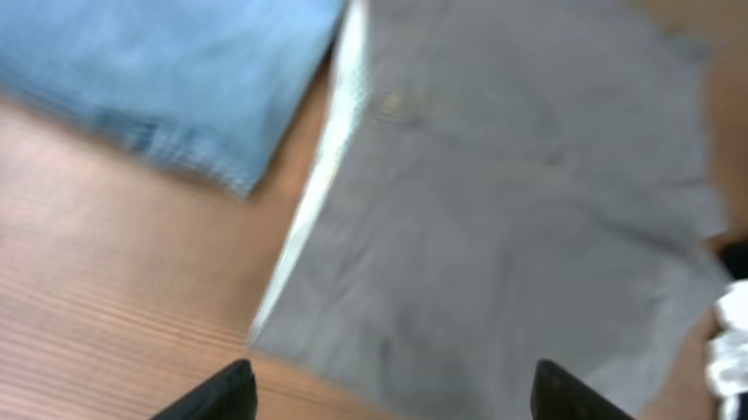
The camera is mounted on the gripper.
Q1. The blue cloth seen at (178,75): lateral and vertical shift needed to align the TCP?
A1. It needs 14.7 centimeters left and 4.5 centimeters up.

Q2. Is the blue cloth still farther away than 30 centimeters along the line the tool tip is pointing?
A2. no

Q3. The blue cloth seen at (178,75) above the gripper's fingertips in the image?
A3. Yes.

